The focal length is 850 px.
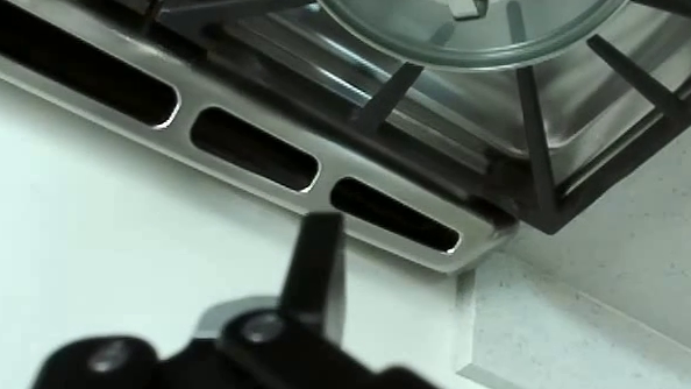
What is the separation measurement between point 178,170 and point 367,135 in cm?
11.2

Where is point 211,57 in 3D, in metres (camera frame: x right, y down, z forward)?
(-0.074, -0.077, 0.480)

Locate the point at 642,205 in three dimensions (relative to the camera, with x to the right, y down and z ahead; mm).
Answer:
(202, 8, 568)

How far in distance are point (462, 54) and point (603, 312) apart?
30.7cm

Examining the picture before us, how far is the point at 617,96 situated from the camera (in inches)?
19.62

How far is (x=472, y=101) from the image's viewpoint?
20.67 inches

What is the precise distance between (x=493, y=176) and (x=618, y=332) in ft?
0.665

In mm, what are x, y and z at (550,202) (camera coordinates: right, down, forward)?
(125, 5, 510)

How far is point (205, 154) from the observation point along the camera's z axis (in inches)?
18.95

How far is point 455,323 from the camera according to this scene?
60.2cm

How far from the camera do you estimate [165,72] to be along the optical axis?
1.539 ft

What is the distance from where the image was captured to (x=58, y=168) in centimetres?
48.4

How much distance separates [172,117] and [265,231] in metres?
0.094

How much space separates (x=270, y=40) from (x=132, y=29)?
76 millimetres

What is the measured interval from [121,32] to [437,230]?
9.10 inches

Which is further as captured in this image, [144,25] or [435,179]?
[435,179]

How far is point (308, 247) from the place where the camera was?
0.141m

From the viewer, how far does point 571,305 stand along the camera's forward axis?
2.098 feet

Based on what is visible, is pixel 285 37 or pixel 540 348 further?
pixel 540 348

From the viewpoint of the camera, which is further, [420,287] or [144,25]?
[420,287]

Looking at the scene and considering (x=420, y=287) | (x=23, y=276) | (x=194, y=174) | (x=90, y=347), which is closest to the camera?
(x=90, y=347)

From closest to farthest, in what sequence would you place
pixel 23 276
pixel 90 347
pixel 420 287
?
pixel 90 347, pixel 23 276, pixel 420 287

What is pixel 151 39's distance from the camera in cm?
46.6
